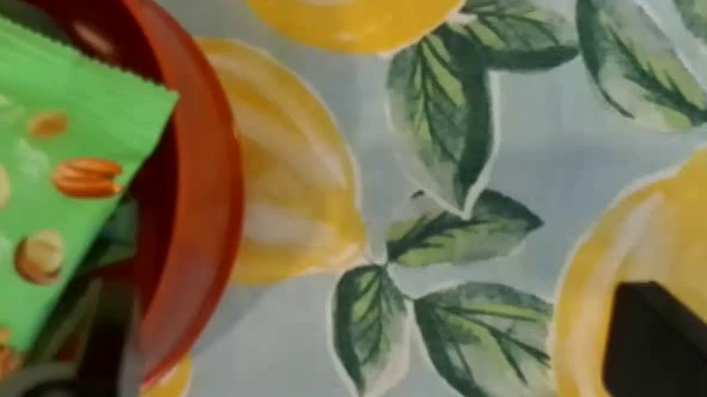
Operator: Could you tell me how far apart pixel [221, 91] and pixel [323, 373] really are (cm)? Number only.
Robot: 8.2
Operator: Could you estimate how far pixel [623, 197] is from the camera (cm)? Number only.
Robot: 23.6
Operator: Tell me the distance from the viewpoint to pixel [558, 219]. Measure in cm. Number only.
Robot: 23.8
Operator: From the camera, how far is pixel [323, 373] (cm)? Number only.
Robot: 24.2
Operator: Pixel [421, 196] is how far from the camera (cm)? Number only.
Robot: 24.1
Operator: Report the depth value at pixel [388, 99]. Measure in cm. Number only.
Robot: 24.3
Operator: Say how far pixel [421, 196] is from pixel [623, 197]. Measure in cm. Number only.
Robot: 5.0
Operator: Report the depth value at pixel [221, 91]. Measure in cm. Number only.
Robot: 23.4
